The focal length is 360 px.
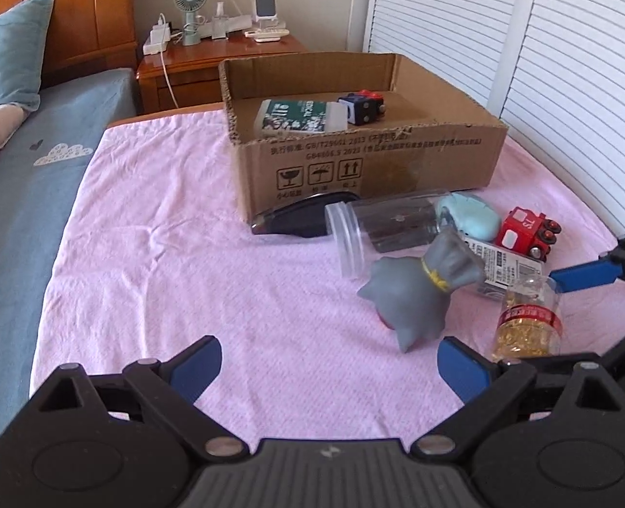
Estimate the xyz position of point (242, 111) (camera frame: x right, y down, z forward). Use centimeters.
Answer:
(-8.7, -17.5, 41.4)

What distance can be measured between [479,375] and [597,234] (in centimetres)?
33.3

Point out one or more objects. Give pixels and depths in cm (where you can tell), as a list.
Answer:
- wooden nightstand (218, 55)
- cardboard box (373, 163): 27.9 cm
- grey hippo toy (417, 289): 20.2 cm
- green-labelled white bottle (301, 117): 30.5 cm
- small dark cube toy (361, 105): 37.1 cm

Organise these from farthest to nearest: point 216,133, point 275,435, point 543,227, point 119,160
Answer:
1. point 216,133
2. point 119,160
3. point 543,227
4. point 275,435

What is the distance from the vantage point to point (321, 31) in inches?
47.13

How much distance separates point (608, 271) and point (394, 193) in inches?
7.53

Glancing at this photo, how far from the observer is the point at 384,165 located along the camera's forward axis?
28.3 centimetres

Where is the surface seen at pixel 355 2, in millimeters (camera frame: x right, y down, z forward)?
(151, -955, 1118)

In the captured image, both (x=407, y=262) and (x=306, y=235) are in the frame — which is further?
(x=306, y=235)

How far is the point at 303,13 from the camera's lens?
1122 millimetres

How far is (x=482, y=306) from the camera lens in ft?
0.799

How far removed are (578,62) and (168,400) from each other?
714mm

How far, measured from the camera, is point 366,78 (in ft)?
1.539

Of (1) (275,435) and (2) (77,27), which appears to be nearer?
(1) (275,435)

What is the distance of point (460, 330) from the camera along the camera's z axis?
228 millimetres

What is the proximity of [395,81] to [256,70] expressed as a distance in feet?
0.666

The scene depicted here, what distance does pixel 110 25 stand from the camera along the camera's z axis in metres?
0.778

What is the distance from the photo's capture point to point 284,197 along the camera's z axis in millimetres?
280
